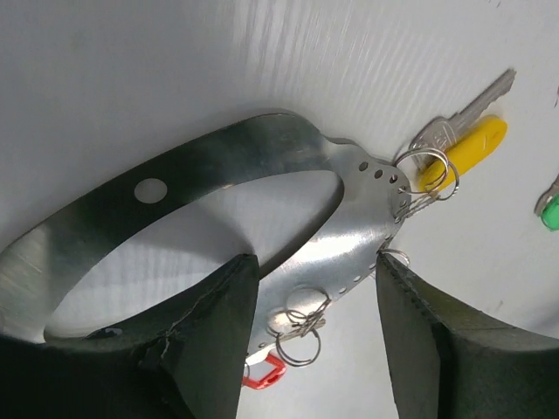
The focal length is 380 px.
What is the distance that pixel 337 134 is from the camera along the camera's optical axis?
12.4cm

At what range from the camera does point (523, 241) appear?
23.8cm

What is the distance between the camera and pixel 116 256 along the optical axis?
11.9cm

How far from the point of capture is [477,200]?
0.183 meters

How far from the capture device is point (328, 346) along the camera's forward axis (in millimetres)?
209

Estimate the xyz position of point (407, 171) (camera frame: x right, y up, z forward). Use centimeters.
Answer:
(5.2, 1.5, 15.0)

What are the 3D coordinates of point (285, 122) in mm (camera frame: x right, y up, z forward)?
(2, 26, 113)

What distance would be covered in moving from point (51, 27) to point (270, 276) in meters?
0.105

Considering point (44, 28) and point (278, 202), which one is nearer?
point (44, 28)

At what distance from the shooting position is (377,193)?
147 mm

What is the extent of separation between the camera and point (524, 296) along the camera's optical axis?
0.306m

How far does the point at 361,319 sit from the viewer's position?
206 mm

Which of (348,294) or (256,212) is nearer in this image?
(256,212)

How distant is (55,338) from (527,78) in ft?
0.655

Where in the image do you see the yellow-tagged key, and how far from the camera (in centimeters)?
[466,145], 15.4 centimeters

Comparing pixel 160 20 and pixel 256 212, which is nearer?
pixel 160 20

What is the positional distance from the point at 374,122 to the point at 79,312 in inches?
4.50

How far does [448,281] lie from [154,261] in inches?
6.94

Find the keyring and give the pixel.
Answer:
[204, 161]
